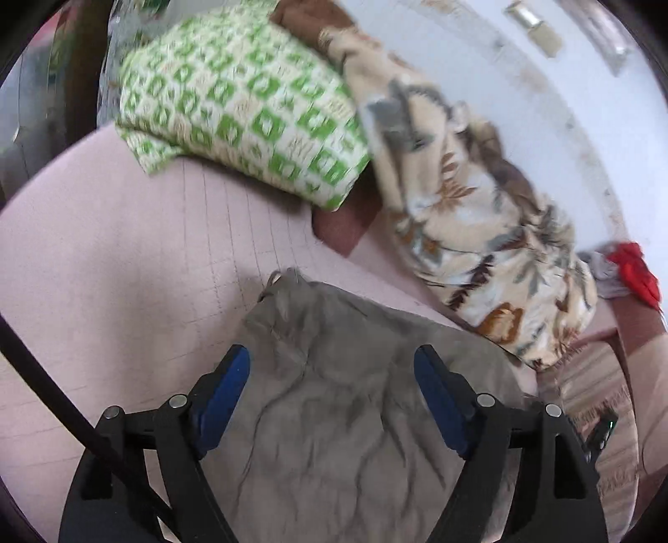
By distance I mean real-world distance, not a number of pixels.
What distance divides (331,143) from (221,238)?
201 mm

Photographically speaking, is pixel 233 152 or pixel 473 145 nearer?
pixel 233 152

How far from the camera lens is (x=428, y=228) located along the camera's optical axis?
1.299ft

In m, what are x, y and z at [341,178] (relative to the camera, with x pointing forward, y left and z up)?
(0.309, -0.011, 0.128)

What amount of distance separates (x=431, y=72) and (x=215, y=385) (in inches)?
27.14

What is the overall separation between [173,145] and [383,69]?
353 mm

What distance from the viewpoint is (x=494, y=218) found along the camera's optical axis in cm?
42.8

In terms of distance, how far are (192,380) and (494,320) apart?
569mm

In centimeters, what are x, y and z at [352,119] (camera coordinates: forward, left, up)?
(29.3, -2.6, 21.1)

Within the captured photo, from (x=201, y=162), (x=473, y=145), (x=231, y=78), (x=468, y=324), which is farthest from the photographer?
(x=468, y=324)

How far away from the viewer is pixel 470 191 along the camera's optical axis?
1.378 ft

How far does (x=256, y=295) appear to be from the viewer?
33.6cm

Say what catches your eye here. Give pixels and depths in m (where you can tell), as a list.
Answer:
- cream leaf-print blanket [480,217]: 0.427 m
- pink quilted bed [104,271]
- green-and-white patterned pillow [242,100]: 0.261 m
- olive-grey padded jacket [355,426]

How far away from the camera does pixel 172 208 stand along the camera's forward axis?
0.323 m

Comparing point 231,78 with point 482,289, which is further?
point 482,289

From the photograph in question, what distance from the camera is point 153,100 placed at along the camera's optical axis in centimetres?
26.0

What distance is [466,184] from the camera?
41.7 centimetres

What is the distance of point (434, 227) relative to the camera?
40.0cm
